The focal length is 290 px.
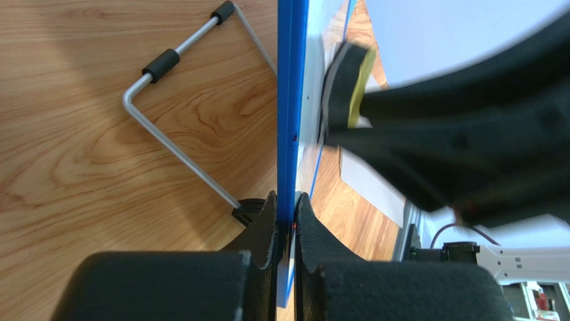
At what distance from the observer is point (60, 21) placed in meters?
0.14

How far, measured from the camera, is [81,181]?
14.1 centimetres

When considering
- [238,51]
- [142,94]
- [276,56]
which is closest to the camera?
[142,94]

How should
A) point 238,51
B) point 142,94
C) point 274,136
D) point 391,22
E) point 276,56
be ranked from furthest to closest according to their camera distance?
point 391,22
point 276,56
point 274,136
point 238,51
point 142,94

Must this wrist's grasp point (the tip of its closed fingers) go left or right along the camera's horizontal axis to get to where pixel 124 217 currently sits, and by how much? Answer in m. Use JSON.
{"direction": "left", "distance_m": 0.088}

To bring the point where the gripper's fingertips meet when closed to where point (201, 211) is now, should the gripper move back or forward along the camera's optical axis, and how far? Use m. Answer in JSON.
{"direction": "forward", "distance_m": 0.049}

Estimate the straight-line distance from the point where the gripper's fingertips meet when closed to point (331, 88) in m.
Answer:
0.06

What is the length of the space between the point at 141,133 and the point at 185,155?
3.1cm

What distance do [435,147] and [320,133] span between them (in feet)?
0.23

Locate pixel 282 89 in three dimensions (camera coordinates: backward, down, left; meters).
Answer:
(-0.072, -0.019, 0.002)

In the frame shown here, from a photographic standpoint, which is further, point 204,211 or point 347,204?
point 347,204

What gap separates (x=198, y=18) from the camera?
220 millimetres

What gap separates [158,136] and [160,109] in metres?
0.02

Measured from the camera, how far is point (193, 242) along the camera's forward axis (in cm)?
18.8

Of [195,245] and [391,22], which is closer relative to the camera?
[195,245]

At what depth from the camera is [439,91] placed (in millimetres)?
152

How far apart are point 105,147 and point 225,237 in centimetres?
10.0

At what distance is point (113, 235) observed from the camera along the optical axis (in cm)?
14.9

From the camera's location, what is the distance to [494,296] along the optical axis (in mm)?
32

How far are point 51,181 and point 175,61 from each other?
0.340ft

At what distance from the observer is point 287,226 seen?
0.339ft

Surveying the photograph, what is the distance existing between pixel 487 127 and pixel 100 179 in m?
0.18

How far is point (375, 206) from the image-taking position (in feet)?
1.61

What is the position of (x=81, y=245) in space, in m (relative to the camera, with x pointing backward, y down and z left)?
(-0.137, 0.039, 0.100)

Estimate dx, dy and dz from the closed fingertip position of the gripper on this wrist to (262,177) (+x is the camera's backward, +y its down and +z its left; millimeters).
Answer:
(-107, -6, 23)

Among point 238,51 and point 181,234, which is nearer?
point 181,234

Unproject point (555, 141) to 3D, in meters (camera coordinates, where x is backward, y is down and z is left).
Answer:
(-0.096, -0.007, -0.089)
